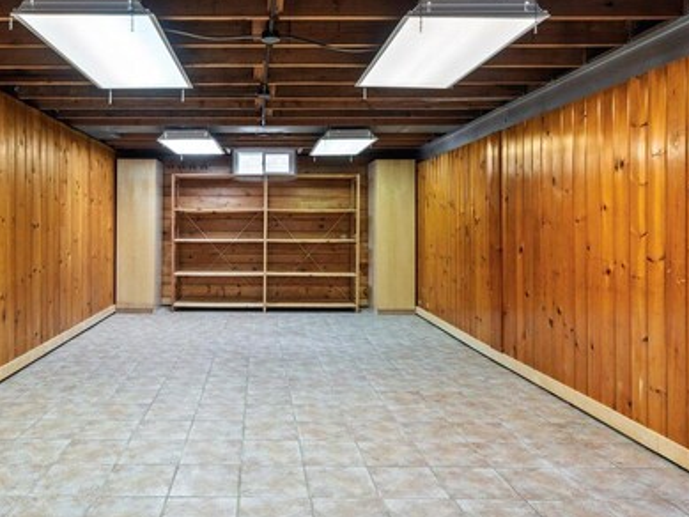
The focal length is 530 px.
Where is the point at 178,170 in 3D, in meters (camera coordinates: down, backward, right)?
(-1.36, -7.90, -2.58)

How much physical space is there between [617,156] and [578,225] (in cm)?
61

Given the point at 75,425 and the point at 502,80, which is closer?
the point at 75,425

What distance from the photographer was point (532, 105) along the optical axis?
4521 mm

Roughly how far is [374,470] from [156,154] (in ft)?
20.3

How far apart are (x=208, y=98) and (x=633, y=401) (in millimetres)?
3819

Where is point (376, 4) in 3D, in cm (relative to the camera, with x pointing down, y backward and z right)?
(-134, -274, 16)

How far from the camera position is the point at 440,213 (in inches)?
271

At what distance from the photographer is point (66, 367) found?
15.1 feet

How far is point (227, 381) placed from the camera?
4326 millimetres

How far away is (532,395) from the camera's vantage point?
4.25 meters

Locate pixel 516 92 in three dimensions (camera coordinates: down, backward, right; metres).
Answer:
(-1.40, -4.51, 1.42)

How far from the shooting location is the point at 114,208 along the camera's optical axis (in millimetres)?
7346

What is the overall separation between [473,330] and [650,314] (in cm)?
262

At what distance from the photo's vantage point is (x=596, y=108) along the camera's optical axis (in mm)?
3664

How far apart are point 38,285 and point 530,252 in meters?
4.48

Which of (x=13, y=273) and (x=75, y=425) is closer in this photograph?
(x=75, y=425)

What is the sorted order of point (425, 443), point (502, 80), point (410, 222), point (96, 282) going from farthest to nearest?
point (410, 222), point (96, 282), point (502, 80), point (425, 443)

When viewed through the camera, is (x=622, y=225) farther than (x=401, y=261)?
No

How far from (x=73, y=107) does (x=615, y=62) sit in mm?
4395

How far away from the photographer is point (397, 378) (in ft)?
15.1

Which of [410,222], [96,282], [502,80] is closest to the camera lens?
[502,80]

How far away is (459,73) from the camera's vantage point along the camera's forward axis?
3.16 meters
